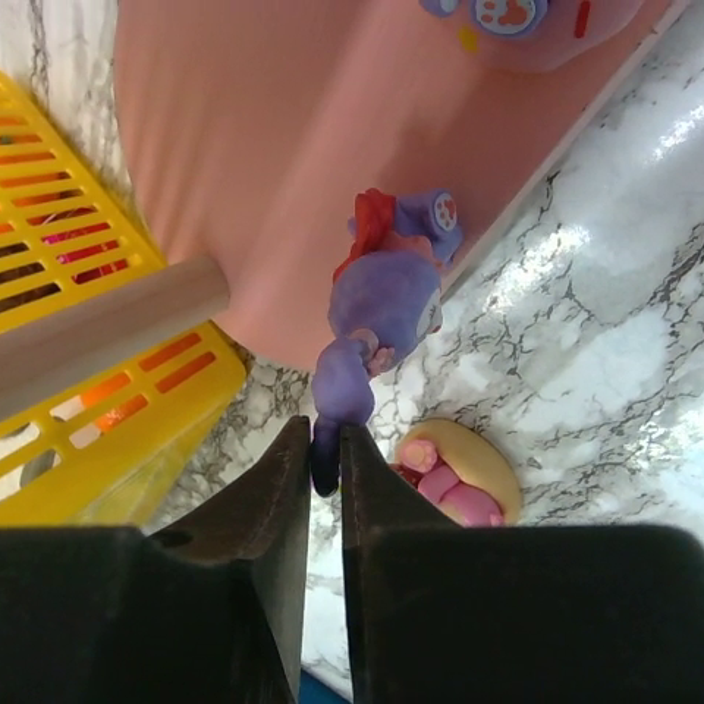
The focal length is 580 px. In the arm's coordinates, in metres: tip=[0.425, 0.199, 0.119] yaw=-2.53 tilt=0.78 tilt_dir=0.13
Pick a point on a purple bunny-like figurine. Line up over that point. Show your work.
Purple bunny-like figurine: at (385, 308)
Spot straight below the gripper: (511, 301)
Offset right in the image ≈ 0.003 m
Offset up in the image ≈ 0.029 m
Image right, in the arm's axes = (cos(yaw), sin(yaw)) = (cos(-2.53), sin(-2.53)) = (-0.819, -0.574)
Image up, in the arm's axes = (-sin(yaw), cos(yaw)) = (0.574, -0.819)
Move = offset right * image right + offset up * image up = 0.003 * (-0.819, -0.574) + 0.029 * (0.574, -0.819) = (0.014, -0.025) m
Goal = tip + move = (0.425, 0.199) + (0.014, -0.025) = (0.439, 0.174) m
Length of the move = sqrt(0.014^2 + (-0.025)^2) = 0.029 m
Lined up before moving (within 0.02 m)? 0.029 >= 0.02, so no
